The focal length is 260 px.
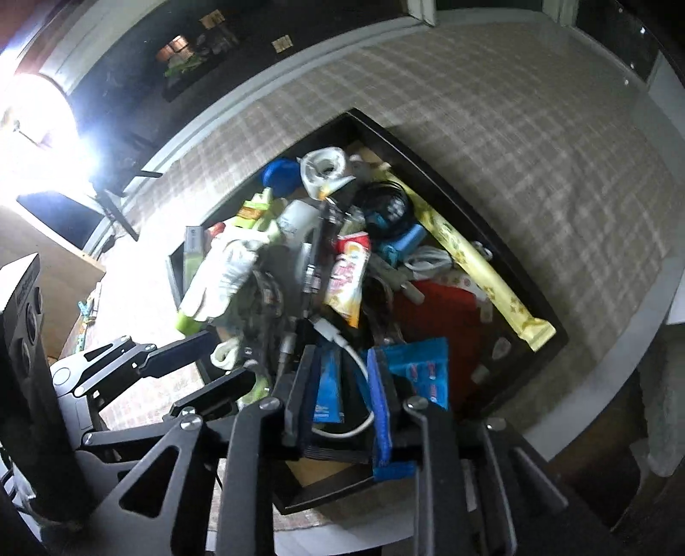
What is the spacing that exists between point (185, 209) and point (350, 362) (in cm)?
36.1

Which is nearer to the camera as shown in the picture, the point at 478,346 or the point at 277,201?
the point at 478,346

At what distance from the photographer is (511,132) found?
0.836 ft

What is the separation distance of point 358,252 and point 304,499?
0.23 meters

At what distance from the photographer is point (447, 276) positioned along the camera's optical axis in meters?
0.20

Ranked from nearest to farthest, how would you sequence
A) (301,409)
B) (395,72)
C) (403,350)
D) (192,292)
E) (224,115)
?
1. (301,409)
2. (403,350)
3. (192,292)
4. (395,72)
5. (224,115)

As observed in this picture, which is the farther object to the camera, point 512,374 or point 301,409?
point 512,374

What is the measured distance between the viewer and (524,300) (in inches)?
7.16

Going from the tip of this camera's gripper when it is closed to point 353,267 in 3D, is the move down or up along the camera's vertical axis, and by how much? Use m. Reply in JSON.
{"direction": "up", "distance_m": 0.048}

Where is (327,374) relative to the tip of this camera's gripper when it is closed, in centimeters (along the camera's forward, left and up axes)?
(4.7, 1.3, -2.5)

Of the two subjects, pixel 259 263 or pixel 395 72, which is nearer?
pixel 259 263

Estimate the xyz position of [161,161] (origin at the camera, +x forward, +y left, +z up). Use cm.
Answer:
(40.3, 38.0, 25.8)

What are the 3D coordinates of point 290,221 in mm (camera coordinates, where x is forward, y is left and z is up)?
(220, 46, 55)

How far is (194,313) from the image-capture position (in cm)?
18.9

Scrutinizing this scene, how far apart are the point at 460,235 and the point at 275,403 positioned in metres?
0.18

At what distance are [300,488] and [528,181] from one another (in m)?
0.43

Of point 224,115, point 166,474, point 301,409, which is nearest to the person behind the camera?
point 166,474

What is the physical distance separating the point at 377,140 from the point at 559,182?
236 mm

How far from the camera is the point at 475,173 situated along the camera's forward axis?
256 millimetres

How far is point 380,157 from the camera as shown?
273 mm

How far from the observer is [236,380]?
13.1 cm

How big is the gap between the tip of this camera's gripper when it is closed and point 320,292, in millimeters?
64

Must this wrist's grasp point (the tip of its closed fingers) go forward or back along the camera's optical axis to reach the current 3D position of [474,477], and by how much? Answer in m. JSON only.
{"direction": "back", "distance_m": 0.071}

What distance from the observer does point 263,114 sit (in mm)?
365

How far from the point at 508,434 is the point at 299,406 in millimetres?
67

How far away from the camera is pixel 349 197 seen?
220mm

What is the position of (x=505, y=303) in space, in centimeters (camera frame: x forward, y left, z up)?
(16.4, -11.6, -1.4)
